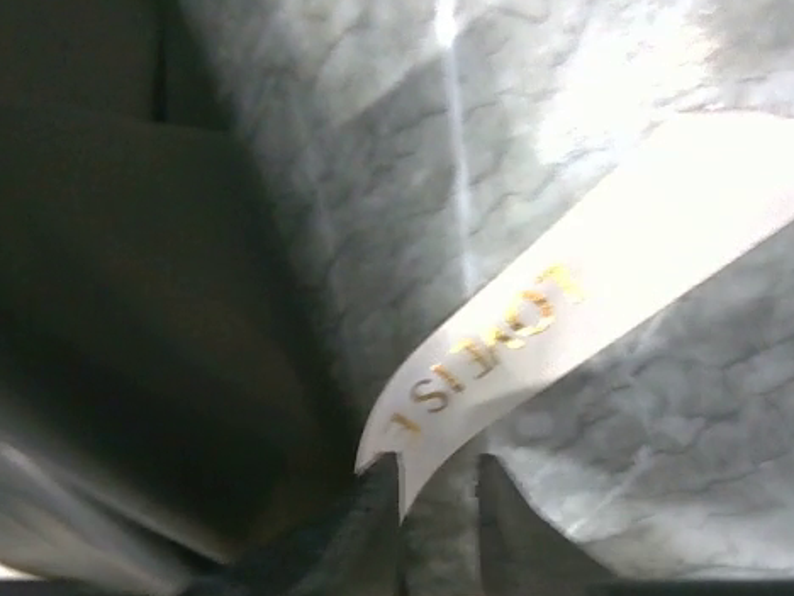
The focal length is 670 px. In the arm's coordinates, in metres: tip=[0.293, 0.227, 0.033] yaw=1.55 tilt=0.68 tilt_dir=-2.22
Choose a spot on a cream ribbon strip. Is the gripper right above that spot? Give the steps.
Cream ribbon strip: pixel (713, 180)
Where the gripper would land: (477, 437)
Offset right in the picture ≈ 0.044 m
Offset up in the picture ≈ 0.065 m
Picture right, in the arm's axes = (cos(yaw), sin(yaw)) = (cos(1.55), sin(1.55)) = (0.021, 1.000)
Picture up, in the arm's axes = (-sin(yaw), cos(yaw)) = (-1.000, 0.021)
Move = offset right × picture right + offset up × picture up = 0.044 × (0.021, 1.000) + 0.065 × (-1.000, 0.021) = (-0.064, 0.045) m
Target = tip + move = (0.293, 0.227) + (-0.064, 0.045) = (0.229, 0.272) m
Length of the move = √((-0.064)² + 0.045²) = 0.078 m
Lined up (within 0.02 m)? 0.078 ≥ 0.02, so no
